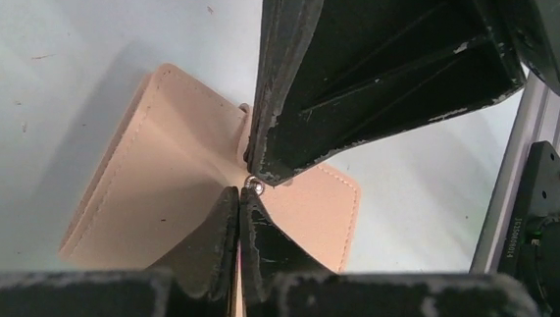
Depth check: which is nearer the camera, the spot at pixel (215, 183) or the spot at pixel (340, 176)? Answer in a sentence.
The spot at pixel (215, 183) is closer to the camera.
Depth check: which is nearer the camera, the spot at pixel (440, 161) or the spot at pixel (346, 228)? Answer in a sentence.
The spot at pixel (346, 228) is closer to the camera.
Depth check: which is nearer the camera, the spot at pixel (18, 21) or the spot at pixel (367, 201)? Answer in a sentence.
The spot at pixel (18, 21) is closer to the camera.
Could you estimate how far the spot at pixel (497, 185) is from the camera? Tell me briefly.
Roughly 12.5 inches from the viewpoint.
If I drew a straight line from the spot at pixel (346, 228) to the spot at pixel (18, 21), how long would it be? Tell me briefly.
Around 5.8 inches.
